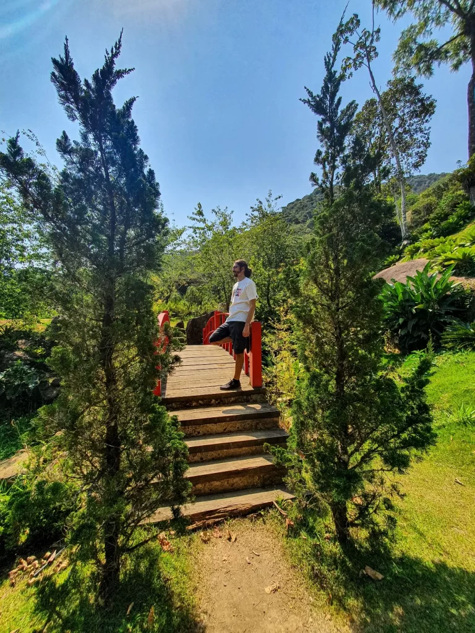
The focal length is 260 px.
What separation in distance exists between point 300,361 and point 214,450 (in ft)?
5.41

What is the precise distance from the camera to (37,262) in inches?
73.7

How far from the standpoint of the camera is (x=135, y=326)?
1742mm

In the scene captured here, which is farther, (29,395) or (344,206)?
(29,395)

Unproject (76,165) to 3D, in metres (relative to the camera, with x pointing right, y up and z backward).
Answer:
(-1.07, 1.01, -1.71)

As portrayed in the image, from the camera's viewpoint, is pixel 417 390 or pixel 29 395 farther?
pixel 29 395

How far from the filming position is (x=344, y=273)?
191 centimetres

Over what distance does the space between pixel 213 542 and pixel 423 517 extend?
5.89 ft

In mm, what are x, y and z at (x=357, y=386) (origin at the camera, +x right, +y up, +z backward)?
(893, -519, -1915)

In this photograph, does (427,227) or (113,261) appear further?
(427,227)

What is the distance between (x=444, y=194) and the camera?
55.1 feet

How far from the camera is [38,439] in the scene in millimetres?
1540

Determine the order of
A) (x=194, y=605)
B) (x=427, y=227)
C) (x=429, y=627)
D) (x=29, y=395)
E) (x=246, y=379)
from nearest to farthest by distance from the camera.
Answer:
(x=429, y=627) < (x=194, y=605) < (x=246, y=379) < (x=29, y=395) < (x=427, y=227)

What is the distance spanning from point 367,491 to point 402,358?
3.42 metres

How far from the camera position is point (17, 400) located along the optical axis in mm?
5434

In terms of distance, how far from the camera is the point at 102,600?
1678mm

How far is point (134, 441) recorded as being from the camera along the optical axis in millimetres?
1771

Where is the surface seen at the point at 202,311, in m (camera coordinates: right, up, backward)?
(-1.74, 0.26, -12.80)

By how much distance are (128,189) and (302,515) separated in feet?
9.53

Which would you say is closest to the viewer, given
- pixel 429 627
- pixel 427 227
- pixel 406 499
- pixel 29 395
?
pixel 429 627

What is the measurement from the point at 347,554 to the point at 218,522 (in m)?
1.10

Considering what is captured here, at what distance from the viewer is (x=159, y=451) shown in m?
1.81

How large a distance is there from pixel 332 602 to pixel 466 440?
7.74 feet
